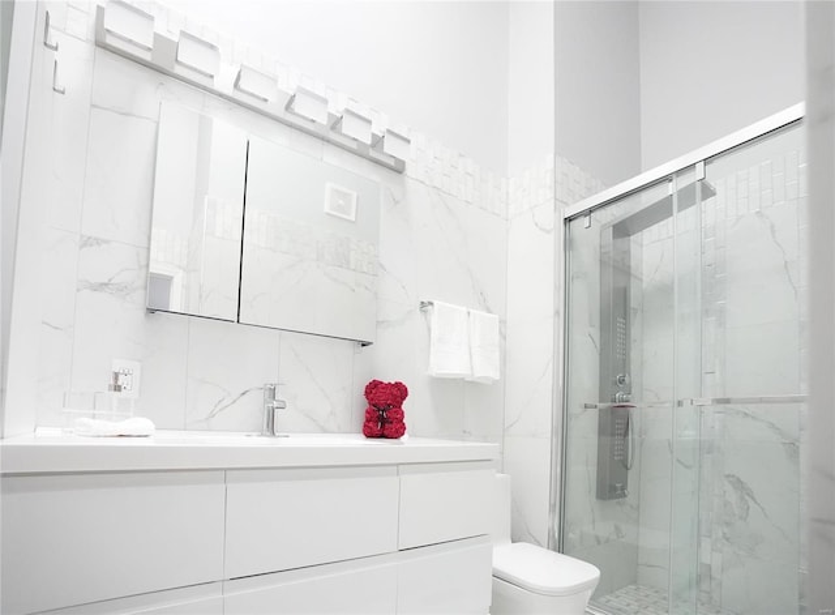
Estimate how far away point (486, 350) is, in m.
2.47
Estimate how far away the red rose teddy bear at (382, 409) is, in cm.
206.1
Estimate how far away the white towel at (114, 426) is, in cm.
135.6
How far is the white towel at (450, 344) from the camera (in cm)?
236.3
